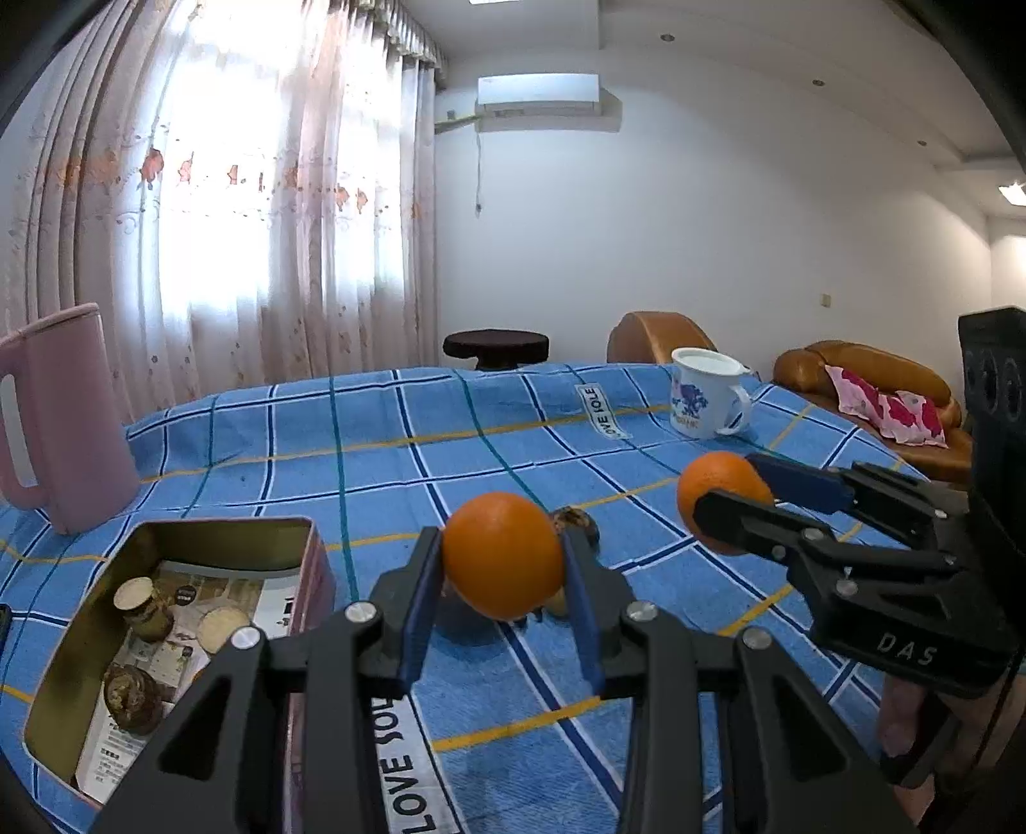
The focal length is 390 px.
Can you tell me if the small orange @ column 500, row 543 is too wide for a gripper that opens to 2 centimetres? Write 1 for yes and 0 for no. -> 1
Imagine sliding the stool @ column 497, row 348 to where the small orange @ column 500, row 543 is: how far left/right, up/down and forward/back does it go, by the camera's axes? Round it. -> right by 2 centimetres, down by 52 centimetres, back by 198 centimetres
